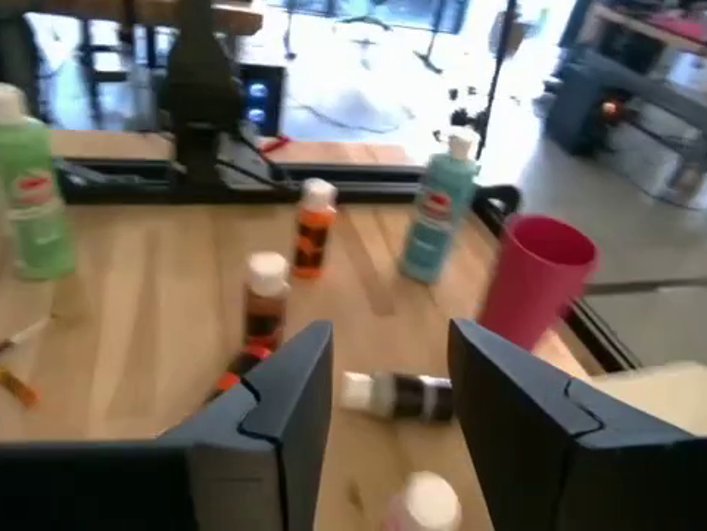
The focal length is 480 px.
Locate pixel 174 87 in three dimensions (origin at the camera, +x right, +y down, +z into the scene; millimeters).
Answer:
(-177, -175, 470)

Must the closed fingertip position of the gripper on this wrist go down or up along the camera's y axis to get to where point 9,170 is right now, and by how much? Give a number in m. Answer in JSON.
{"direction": "up", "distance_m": 0.089}

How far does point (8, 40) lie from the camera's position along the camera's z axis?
4.111ft

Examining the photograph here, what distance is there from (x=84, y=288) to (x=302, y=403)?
1.399 feet

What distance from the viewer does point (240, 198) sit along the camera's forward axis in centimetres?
57.4

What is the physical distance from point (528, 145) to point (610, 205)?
766mm

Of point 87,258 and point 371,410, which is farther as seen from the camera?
point 87,258

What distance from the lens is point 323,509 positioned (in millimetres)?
314

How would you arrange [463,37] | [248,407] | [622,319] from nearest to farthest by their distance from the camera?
1. [248,407]
2. [622,319]
3. [463,37]

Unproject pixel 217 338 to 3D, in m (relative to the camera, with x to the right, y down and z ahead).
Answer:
(-0.117, 0.062, 0.411)

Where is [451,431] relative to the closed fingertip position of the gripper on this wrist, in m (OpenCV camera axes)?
(0.066, 0.113, 0.269)

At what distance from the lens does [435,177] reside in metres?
0.460

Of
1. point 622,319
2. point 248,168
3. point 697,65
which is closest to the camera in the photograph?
point 248,168

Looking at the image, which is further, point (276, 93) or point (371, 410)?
point (276, 93)

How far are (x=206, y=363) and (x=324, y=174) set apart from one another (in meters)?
0.339

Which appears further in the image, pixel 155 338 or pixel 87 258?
pixel 87 258

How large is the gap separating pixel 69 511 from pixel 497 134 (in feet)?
11.789

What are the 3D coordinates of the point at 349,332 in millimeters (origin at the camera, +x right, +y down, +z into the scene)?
(-3, 61, 443)

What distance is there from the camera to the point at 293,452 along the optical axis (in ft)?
0.217

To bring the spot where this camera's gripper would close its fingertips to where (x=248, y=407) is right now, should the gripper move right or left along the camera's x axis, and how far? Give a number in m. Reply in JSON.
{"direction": "left", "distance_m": 0.025}

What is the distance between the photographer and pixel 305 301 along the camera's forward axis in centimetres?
46.7

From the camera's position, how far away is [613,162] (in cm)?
323.5

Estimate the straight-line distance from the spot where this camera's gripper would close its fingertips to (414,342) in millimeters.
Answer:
345

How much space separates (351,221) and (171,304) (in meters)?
0.243

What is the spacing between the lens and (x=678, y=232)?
2.638 meters

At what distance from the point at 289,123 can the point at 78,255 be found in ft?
8.263

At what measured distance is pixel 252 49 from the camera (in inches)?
86.94
